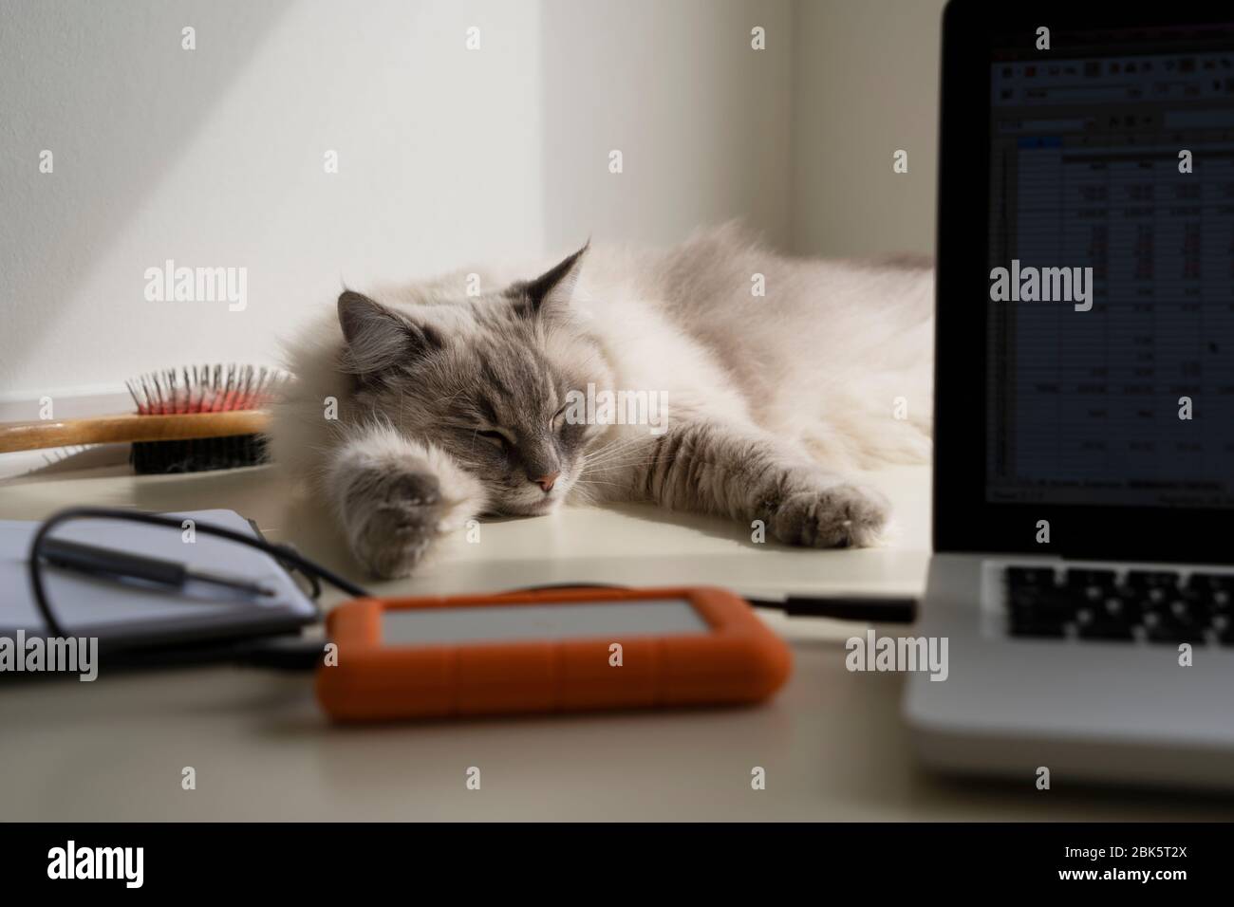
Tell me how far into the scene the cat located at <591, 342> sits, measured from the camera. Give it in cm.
84.0cm
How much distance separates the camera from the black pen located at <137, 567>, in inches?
22.0in
